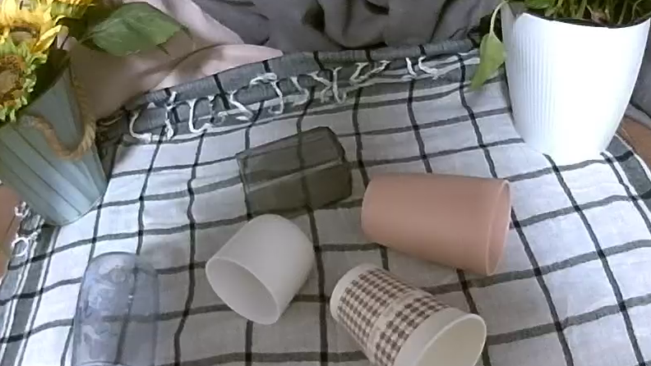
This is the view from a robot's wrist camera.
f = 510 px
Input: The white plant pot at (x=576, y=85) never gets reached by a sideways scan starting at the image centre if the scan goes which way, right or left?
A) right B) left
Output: B
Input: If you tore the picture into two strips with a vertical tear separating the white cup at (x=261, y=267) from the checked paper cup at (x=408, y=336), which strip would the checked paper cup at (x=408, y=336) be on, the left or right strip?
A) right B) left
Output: A
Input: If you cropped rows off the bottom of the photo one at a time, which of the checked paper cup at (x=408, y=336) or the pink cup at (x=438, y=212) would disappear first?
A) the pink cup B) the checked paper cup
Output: B
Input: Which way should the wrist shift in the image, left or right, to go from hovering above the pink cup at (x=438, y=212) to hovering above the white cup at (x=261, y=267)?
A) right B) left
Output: B
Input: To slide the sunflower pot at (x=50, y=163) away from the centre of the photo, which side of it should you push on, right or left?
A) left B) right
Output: B
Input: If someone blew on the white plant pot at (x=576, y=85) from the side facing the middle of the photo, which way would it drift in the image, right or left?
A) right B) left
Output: A
